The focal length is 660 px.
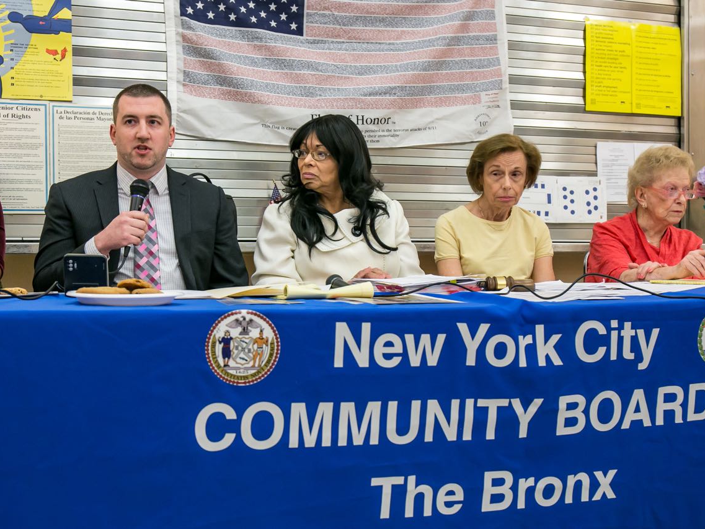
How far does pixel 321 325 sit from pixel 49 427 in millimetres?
460

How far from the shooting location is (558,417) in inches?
50.3

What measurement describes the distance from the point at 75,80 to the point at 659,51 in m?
2.78

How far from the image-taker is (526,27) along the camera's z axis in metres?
3.17

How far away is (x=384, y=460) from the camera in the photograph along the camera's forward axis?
1187mm

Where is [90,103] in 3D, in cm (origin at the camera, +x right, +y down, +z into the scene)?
(-105, -64, 267)

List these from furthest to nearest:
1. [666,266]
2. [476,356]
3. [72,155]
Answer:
[72,155] → [666,266] → [476,356]

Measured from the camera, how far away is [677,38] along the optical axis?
11.1ft

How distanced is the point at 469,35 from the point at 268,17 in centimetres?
92

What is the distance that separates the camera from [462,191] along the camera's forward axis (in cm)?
312

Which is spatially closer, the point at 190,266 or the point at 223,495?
the point at 223,495

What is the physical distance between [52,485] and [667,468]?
3.76 ft

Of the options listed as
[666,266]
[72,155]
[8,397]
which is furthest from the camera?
[72,155]

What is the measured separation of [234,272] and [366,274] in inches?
20.5

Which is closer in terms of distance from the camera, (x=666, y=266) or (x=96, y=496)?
(x=96, y=496)

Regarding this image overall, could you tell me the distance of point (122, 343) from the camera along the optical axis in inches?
42.6

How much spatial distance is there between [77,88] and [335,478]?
2128mm

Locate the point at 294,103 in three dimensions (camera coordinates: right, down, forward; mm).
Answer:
(-249, -693, 2871)

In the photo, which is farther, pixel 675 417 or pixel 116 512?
pixel 675 417

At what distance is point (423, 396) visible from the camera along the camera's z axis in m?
1.21

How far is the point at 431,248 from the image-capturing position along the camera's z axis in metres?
2.98

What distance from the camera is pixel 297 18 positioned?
9.44 feet

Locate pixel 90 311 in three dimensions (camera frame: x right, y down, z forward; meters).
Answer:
(-0.42, 0.08, 1.08)
